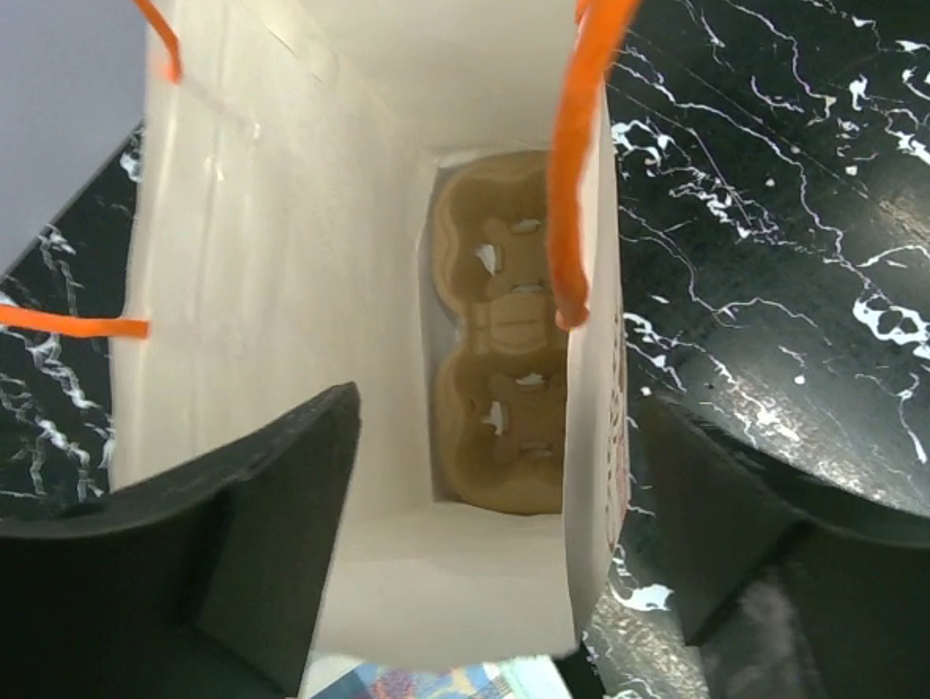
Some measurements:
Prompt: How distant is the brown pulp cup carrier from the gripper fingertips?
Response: roughly 24.0 centimetres

